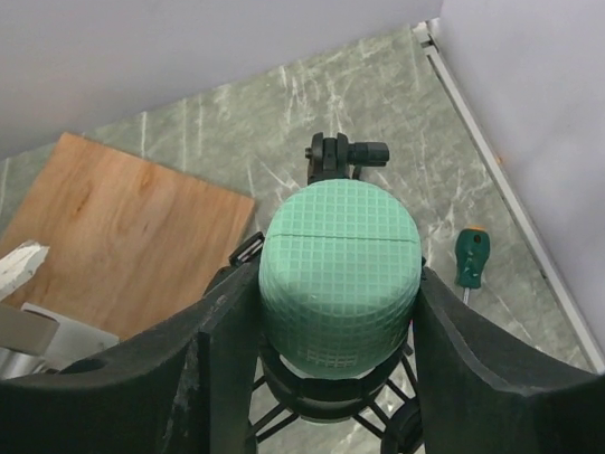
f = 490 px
Along the viewing direction, how far away is point x=78, y=75, in mm? Roughly is fine. Tell me briefly.
482 mm from the camera.
Relative to point x=13, y=400, how far back does point x=73, y=142 sit, in mm? Roughly is fine. Answer in a sentence.
It's 503 mm deeper.
Quick check: how far is point x=13, y=400 from point x=268, y=256, in mm? Roughly is fine. Tell me briefly.
Somewhere around 78 mm.
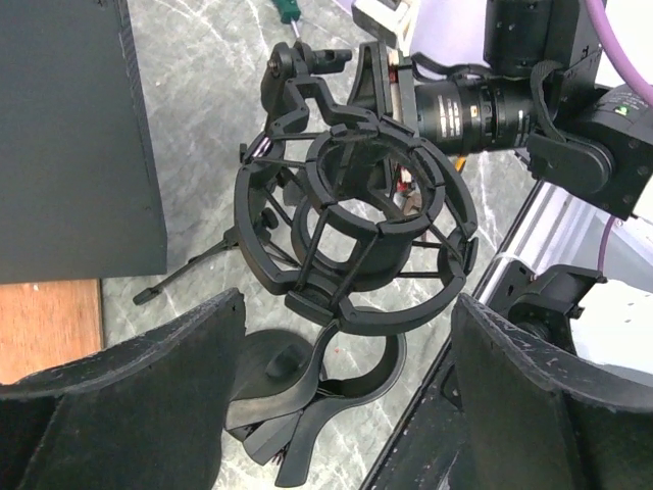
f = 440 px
Along the viewing direction, how far away is point x=208, y=357, in mm? Roughly is fine. Tell me briefly.
114 mm from the camera.
Relative to point x=599, y=372, how far back does point x=134, y=164 sit, in mm? Roughly is fine. Answer in a sentence.
It's 217 mm deeper.
Quick check: how far is point x=196, y=83 from point x=506, y=93, in mm? Roughly is fine. Tell me briefly.
Somewhere around 358 mm.
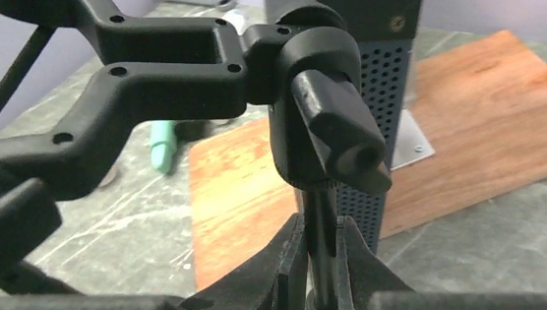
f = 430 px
Along the viewing direction, how far away is point x=280, y=158, in mm? Roughly is fine. Tell me briefly.
119 mm from the camera.
Relative to point x=298, y=299, how far back does point x=423, y=119 sit, in mm? Roughly is fine. Answer in a sentence.
It's 350 mm deeper.
Quick check: how far is point x=298, y=299 from point x=247, y=292, in mm? Roughly is fine. Tell me briefly.
Somewhere around 36 mm.
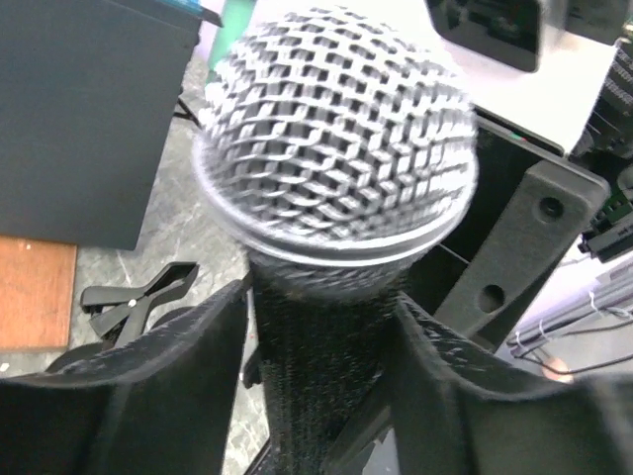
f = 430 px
Along the viewing direction, how far away is point x=181, y=254, in mm? Roughly is fine. Tell me briefly.
589 mm from the camera.
Relative to point x=529, y=195, how far back does point x=99, y=266 sit, in mm? Roughly is fine. Answer in a sentence.
It's 395 mm deeper.
Quick check: how far is point x=75, y=437 from point x=529, y=195, in mm? Roughly is fine. Tell me briefly.
Somewhere around 127 mm.
